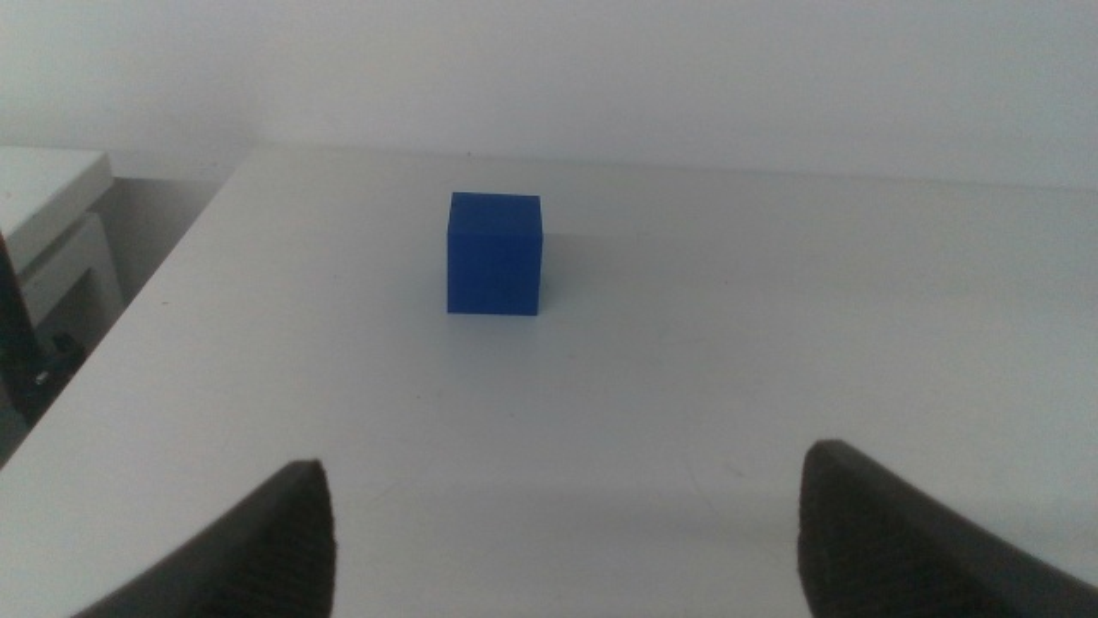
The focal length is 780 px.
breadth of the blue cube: 49 mm
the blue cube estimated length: 70 mm
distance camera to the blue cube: 414 mm
